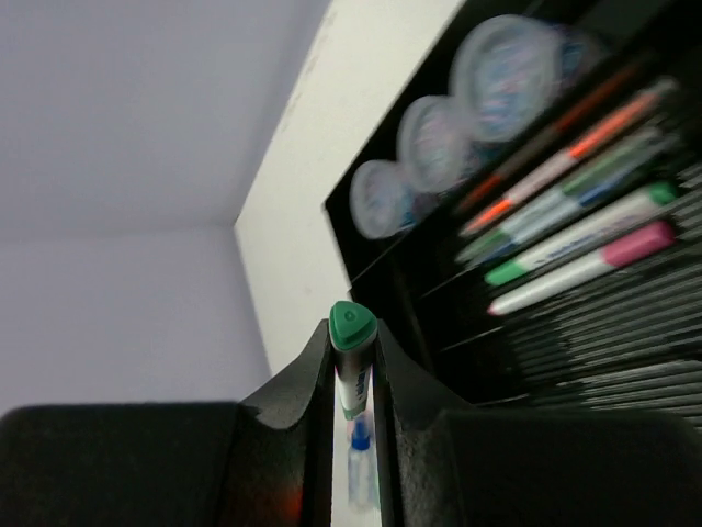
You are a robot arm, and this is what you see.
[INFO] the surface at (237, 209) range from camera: 914mm.
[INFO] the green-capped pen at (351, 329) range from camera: 123mm.
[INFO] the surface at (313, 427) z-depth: 70mm.
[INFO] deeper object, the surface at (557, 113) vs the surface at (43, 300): The surface at (43, 300).
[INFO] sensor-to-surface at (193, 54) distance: 497mm.
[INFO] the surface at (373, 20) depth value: 392mm.
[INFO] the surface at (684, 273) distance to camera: 199mm.
